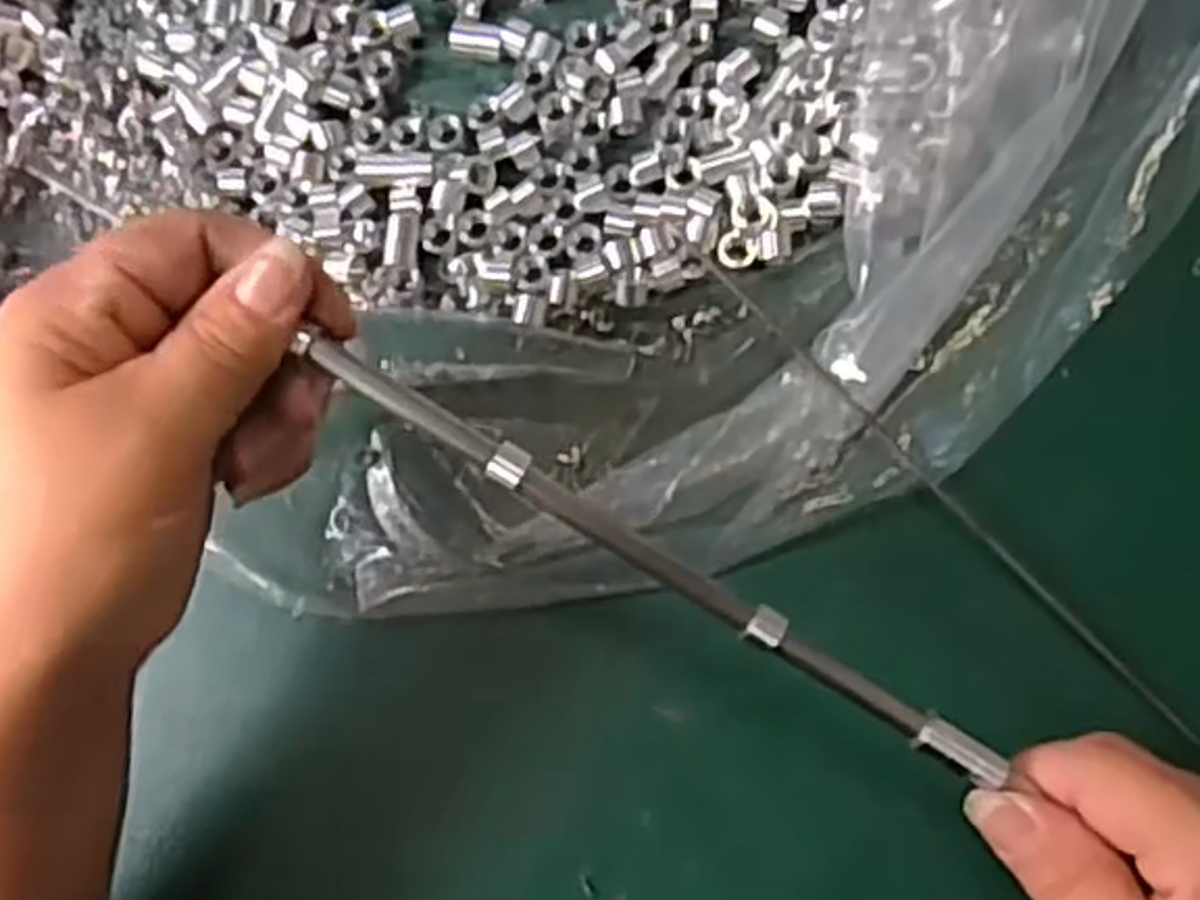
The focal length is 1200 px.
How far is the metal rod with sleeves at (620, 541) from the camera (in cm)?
30.7
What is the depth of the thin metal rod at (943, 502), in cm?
36.8
